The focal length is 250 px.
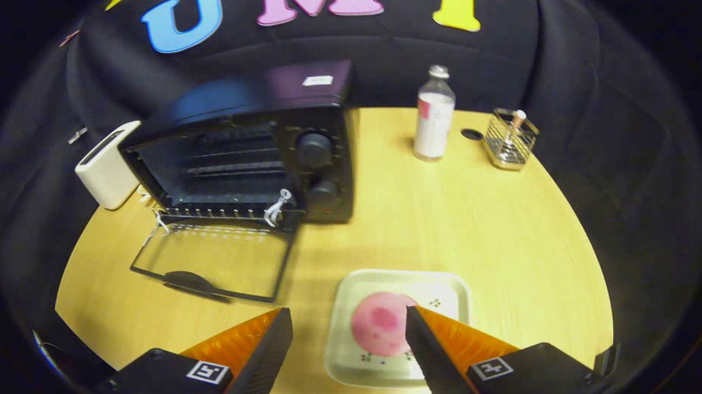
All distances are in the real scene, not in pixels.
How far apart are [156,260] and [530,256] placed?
593 mm

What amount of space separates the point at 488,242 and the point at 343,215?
20.7cm

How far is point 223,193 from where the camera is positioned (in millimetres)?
395

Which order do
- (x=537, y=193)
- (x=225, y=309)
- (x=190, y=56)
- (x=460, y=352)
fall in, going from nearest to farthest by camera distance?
(x=460, y=352), (x=225, y=309), (x=537, y=193), (x=190, y=56)

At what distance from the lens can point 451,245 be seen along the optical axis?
11.94 inches

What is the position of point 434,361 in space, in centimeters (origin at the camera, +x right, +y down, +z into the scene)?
(3.7, 8.1, 8.0)

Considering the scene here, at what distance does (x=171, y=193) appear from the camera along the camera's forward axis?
1.189 ft

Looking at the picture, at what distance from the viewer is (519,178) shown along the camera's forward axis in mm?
396

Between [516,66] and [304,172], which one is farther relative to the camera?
[516,66]

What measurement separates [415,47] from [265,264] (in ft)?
2.424

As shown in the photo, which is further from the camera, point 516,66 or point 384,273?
point 516,66

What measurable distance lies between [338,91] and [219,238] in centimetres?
29.9

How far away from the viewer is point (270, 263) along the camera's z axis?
1.002ft

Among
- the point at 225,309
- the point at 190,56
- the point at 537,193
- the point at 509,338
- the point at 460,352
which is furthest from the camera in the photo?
the point at 190,56

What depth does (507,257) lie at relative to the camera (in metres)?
0.277

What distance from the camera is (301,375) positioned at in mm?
188

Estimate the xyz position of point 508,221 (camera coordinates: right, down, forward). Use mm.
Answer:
(242, 38, 323)

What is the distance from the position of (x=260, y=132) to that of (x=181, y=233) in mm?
276

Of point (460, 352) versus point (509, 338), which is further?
point (509, 338)

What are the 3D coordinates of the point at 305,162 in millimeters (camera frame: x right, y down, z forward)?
(-44, -39, 237)

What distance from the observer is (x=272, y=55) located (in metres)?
0.603

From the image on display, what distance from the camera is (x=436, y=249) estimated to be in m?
0.300

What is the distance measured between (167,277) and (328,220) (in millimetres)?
249
